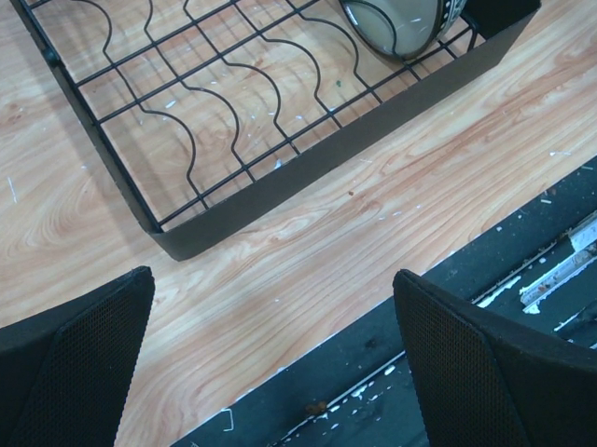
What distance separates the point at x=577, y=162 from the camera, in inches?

12.0 inches

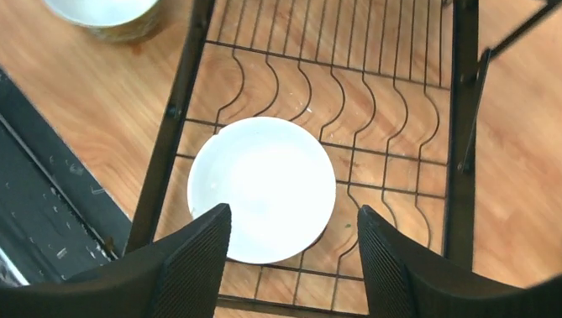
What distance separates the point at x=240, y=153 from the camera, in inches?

12.0 inches

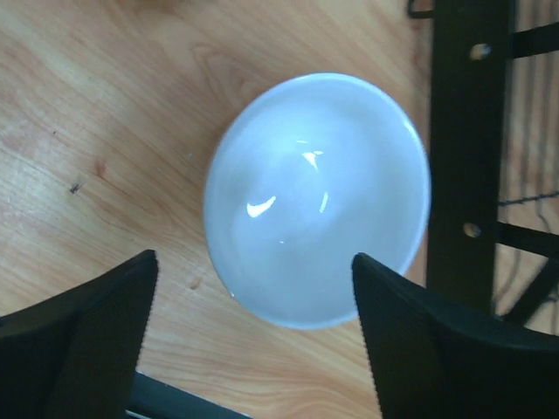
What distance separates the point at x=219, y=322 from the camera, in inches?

8.8 inches

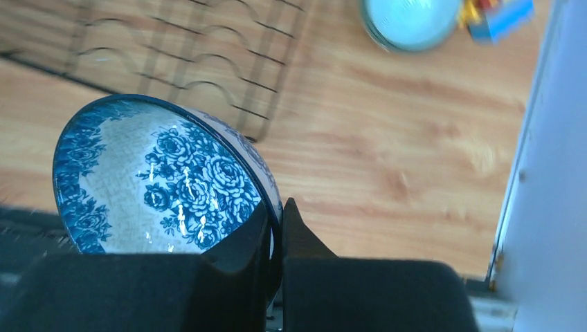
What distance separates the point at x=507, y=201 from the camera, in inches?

17.3 inches

